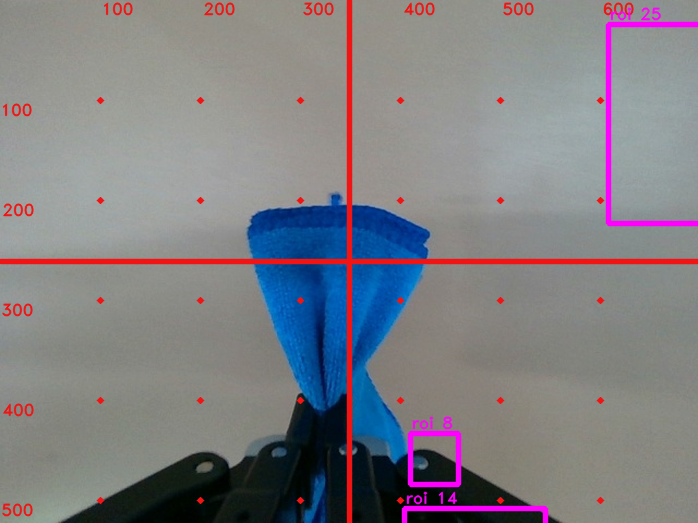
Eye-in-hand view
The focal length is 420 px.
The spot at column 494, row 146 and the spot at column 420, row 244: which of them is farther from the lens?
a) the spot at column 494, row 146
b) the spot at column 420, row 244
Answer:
a
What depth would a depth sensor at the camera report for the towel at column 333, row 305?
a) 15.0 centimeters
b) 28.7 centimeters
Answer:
a
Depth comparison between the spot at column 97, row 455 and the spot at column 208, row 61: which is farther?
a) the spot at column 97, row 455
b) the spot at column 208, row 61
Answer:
a
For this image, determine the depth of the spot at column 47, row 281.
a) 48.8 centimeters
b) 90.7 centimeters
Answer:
a
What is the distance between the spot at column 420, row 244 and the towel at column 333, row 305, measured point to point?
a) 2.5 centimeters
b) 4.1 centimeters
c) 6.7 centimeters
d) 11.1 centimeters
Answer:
b
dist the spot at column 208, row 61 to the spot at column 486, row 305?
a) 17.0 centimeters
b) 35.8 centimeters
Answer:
b
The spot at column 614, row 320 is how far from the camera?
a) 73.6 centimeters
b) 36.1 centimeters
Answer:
b
